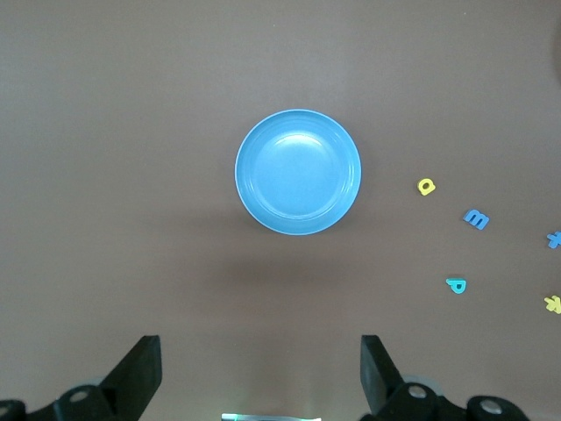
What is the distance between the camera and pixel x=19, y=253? Approximately 59.1 centimeters.
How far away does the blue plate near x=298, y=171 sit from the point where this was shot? Approximately 55.1 centimeters.
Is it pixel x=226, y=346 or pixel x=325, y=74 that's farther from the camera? Pixel x=226, y=346.
